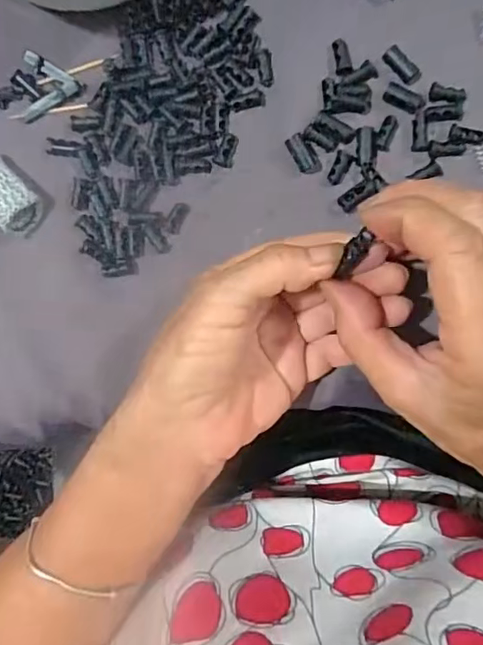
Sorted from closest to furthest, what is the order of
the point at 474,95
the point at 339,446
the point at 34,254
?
the point at 474,95
the point at 34,254
the point at 339,446

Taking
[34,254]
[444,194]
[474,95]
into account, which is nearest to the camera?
[444,194]

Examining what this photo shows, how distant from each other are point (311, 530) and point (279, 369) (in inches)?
3.99

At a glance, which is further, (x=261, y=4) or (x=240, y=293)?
(x=261, y=4)

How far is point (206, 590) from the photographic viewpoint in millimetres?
248

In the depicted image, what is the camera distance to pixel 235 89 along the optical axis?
0.267 m

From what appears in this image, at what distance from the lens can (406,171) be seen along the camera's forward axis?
0.264 meters

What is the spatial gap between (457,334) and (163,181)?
16.8 cm

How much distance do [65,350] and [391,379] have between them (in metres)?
0.172

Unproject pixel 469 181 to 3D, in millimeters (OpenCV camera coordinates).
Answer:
(114, -71, 262)

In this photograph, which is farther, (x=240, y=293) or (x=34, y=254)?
(x=34, y=254)

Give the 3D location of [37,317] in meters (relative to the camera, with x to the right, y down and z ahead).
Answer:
(-0.110, -0.003, 0.290)

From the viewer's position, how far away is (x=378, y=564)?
274 mm

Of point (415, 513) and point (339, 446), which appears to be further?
point (339, 446)

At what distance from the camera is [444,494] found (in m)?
0.326

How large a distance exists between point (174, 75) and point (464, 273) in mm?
181

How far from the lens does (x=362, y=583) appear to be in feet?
0.868

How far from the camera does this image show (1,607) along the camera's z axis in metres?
0.260

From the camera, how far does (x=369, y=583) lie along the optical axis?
0.264 m

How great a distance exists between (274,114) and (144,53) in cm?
7.4

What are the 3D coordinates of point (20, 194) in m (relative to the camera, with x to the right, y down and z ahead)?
(-0.113, -0.066, 0.272)

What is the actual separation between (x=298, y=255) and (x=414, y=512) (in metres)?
0.173

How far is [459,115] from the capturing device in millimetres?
258
